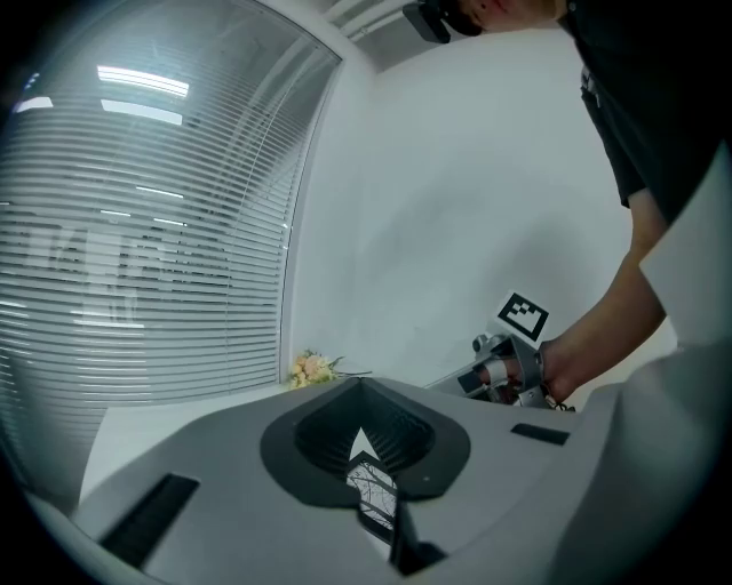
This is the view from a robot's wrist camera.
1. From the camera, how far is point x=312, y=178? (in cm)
58.5 centimetres or so.
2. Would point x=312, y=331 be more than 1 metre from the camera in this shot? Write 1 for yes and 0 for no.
0
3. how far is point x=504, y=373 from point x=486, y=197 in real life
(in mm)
It comes to 570 millimetres.
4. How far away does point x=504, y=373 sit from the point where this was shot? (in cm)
Estimated at 15.1 centimetres.
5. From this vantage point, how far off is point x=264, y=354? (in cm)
Estimated at 49.0 centimetres.
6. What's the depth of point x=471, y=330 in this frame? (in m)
Maybe 0.483 metres.
